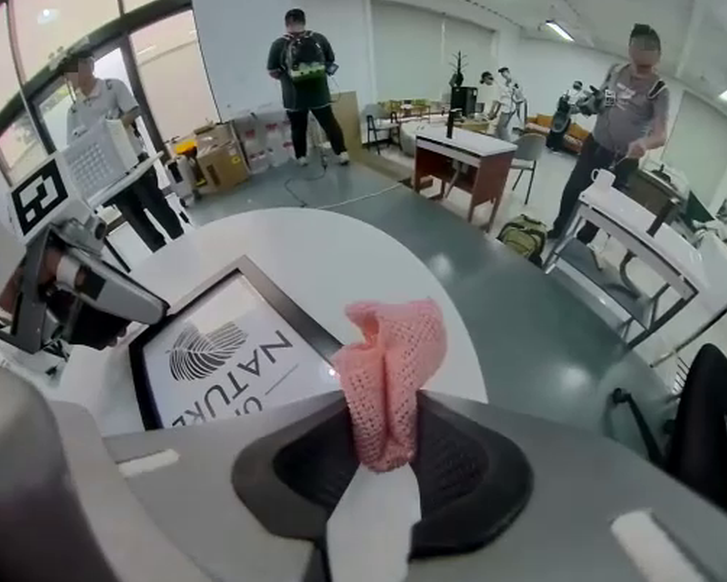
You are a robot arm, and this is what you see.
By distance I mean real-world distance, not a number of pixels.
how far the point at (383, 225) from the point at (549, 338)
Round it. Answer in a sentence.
The point at (383, 225) and the point at (549, 338) sit about 1.2 meters from each other.
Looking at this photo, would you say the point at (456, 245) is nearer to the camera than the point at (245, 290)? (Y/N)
N.
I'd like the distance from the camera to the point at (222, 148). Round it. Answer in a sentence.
The range from the camera to the point at (222, 148) is 2.0 meters.
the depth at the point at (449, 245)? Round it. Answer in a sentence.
The distance between the lens and the point at (449, 245) is 1.2 meters.
